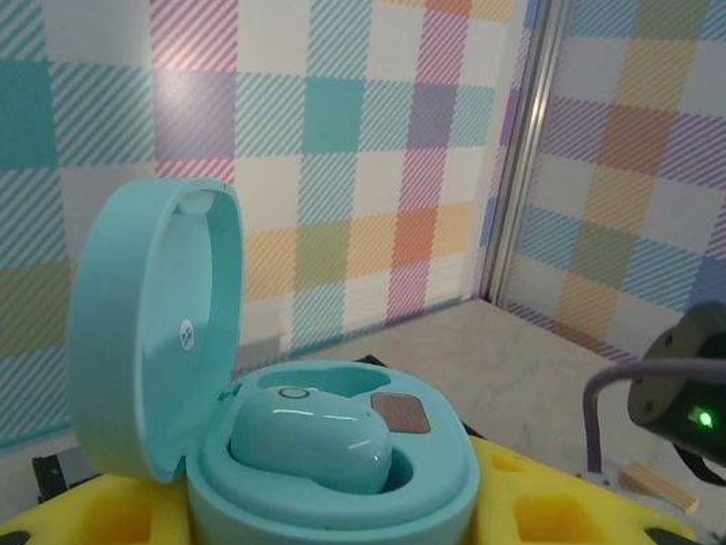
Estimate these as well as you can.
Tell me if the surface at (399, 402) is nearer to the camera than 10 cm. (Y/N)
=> Y.
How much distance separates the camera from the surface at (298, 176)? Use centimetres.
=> 62.9 cm.
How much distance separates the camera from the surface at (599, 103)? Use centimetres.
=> 80.3 cm.
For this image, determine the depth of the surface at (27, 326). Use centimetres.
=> 47.9 cm.
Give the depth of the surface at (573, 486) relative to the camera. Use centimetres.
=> 7.1 cm.
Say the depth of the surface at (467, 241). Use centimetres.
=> 90.8 cm.
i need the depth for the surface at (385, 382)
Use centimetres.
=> 9.8 cm.
